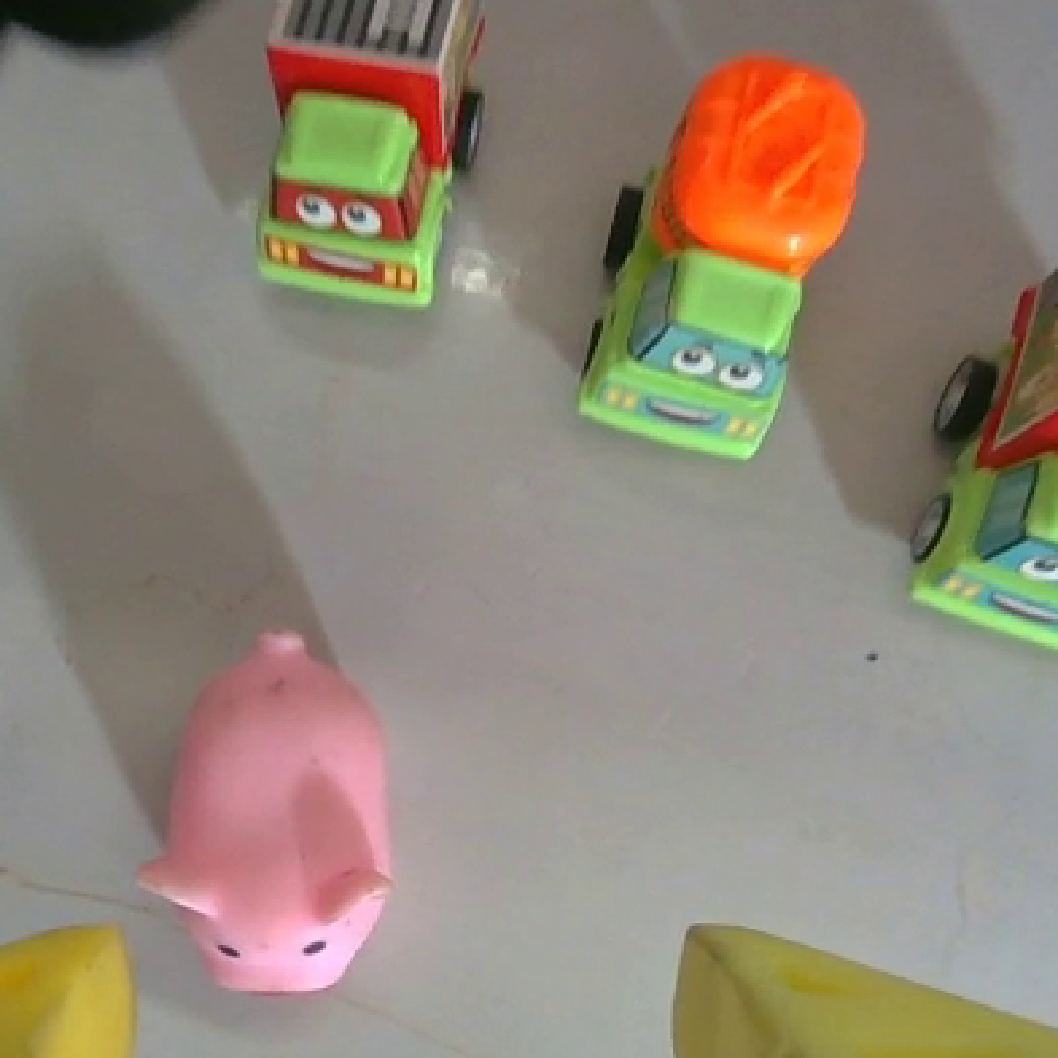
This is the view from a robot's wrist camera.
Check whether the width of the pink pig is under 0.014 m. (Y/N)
N
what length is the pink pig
Probably 0.044 m.
